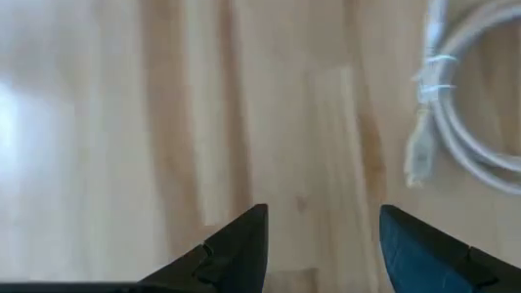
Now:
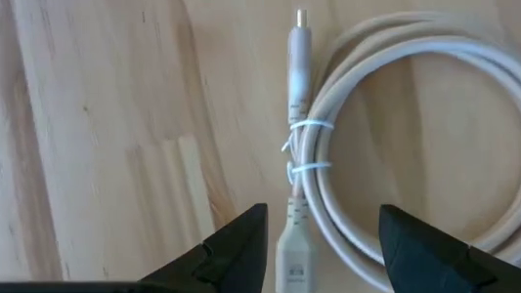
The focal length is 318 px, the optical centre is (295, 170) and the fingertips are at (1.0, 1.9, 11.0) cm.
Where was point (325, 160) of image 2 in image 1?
[451, 84]
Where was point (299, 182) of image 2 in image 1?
[428, 99]
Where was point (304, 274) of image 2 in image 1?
[427, 161]
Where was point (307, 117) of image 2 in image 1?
[440, 54]
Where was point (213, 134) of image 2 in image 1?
[364, 71]
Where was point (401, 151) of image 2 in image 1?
[504, 90]
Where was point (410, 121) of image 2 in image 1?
[512, 68]
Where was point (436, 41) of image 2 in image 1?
out of view
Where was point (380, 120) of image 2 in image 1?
[489, 65]
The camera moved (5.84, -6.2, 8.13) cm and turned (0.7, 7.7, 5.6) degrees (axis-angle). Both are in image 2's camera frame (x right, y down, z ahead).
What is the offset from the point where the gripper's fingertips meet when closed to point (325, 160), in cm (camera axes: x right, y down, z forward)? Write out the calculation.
In image 1: (451, 84)
Lens distortion: small
Corrected for the turn = (451, 84) rotated by (-0.7, -7.7, -5.6) degrees = (392, 81)
Parallax in y = 81 - 160 = -79 px
Pixels from centre = 81 - 170 = -89 px
Depth = (focal length * move down - pixels from centre * move ahead) / parallax = (318 * (-6.2) - (-89) * 8.13) / (-79) = (-1971.6 - (-723.57)) / (-79) = -1248.03 / (-79) = 15.8 cm
Right of the camera = (x - centre x) * depth / focal length = (325 - 295) * 15.8 / 318 = 1.5 cm
Down from the camera = (y - centre y) * depth / focal length = (160 - 170) * 15.8 / 318 = -0.5 cm
Offset = (right, down, depth) - fingertips = (1.5, -0.5, 15.8) - (1.0, 1.9, 11.0) = (0.5, -2.4, 4.8) cm
Between the fingers? no
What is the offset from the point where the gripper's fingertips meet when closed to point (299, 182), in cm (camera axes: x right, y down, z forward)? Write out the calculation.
In image 1: (428, 99)
Lens distortion: small
Corrected for the turn = (428, 99) rotated by (-0.7, -7.7, -5.6) degrees = (373, 96)
Parallax in y = 96 - 182 = -86 px
Pixels from centre = 96 - 170 = -74 px
Depth = (focal length * move down - pixels from centre * move ahead) / parallax = (318 * (-6.2) - (-74) * 8.13) / (-86) = (-1971.6 - (-601.62)) / (-86) = -1369.98 / (-86) = 15.9 cm
Right of the camera = (x - centre x) * depth / focal length = (299 - 295) * 15.9 / 318 = 0.2 cm
Down from the camera = (y - centre y) * depth / focal length = (182 - 170) * 15.9 / 318 = 0.6 cm
Offset = (right, down, depth) - fingertips = (0.2, 0.6, 15.9) - (1.0, 1.9, 11.0) = (-0.8, -1.3, 4.9) cm
Between the fingers? no
